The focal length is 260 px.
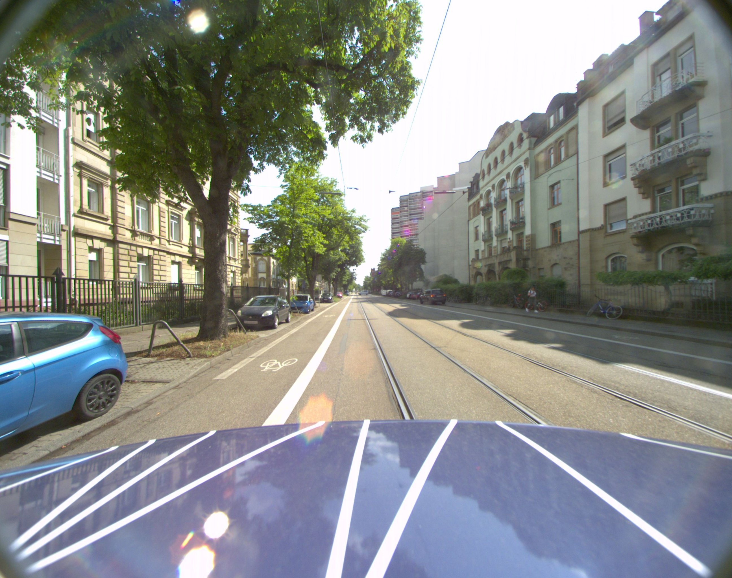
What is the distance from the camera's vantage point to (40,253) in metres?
12.3

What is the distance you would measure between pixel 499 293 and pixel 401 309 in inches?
316

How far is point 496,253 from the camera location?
31.5m

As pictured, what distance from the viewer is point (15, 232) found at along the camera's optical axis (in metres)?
10.8

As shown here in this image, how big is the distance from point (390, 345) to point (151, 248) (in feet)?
62.0

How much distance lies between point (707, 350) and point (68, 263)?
25.0m

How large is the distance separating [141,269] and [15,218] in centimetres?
683

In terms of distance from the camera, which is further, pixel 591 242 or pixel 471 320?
pixel 591 242

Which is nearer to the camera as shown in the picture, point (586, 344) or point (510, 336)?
point (586, 344)

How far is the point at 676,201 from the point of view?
13.9 meters

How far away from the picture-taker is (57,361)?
3.08m

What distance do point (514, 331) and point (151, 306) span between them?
15240mm

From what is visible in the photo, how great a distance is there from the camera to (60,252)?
493 inches

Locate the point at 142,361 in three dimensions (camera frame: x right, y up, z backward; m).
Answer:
(-5.21, -1.61, -5.95)

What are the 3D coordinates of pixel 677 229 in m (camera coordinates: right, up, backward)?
(15.77, 3.15, -13.07)

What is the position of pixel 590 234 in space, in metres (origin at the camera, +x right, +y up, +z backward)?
(16.59, 4.28, -19.07)

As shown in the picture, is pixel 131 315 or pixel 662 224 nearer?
pixel 131 315

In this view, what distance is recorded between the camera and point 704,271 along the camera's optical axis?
359 inches

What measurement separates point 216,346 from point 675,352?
12.2m

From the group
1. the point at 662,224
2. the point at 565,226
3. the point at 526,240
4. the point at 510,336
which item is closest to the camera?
the point at 510,336

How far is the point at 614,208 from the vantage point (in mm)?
17744

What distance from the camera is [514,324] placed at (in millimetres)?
11979

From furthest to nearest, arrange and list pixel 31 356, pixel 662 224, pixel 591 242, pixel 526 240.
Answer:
pixel 526 240, pixel 591 242, pixel 662 224, pixel 31 356
